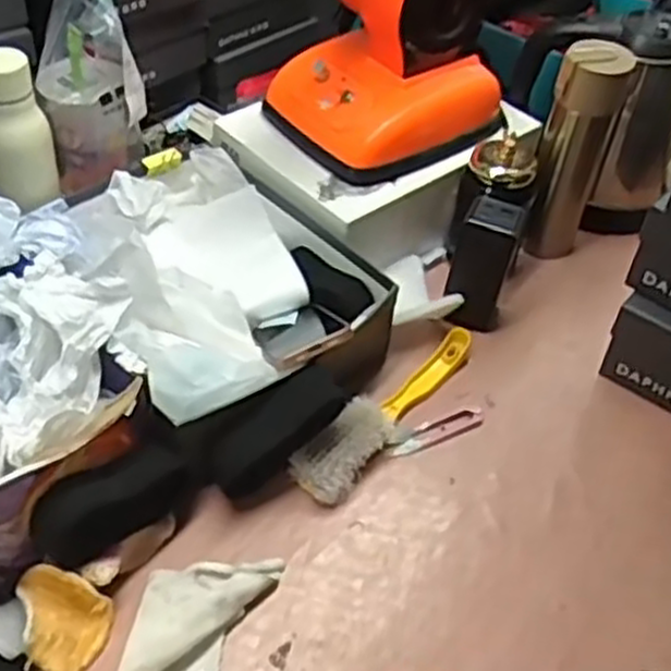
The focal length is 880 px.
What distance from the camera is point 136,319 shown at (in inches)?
28.97

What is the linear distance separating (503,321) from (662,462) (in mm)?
207

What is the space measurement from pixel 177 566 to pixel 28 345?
0.207 metres

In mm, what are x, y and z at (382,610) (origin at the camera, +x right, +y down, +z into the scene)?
(37, 215, 693)

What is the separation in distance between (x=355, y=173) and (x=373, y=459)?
0.284 metres

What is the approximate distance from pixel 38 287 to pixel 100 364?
0.076 meters

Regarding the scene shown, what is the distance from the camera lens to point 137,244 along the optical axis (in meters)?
0.698

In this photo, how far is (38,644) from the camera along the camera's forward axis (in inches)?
23.92

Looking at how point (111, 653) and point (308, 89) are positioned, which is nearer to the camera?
point (111, 653)

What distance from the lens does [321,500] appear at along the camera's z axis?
2.445ft

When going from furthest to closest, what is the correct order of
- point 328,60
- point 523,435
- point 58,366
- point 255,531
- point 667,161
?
point 667,161 > point 328,60 > point 523,435 > point 255,531 > point 58,366

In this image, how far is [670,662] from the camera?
67.3cm

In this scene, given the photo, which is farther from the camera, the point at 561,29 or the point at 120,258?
the point at 561,29

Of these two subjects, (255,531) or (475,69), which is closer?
(255,531)

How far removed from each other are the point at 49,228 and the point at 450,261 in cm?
44.5

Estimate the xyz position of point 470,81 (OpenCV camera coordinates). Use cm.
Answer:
(14.5, -27.5, 94.4)

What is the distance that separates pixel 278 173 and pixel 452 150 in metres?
0.189

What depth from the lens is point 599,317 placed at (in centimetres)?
92.0

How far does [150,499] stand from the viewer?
27.01 inches

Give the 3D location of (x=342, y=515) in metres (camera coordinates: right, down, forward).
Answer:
(0.006, 0.153, 0.747)

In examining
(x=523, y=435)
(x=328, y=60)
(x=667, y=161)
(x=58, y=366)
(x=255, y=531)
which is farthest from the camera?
(x=667, y=161)

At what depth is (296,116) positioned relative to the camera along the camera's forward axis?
0.894m

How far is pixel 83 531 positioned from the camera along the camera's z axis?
66.1 centimetres
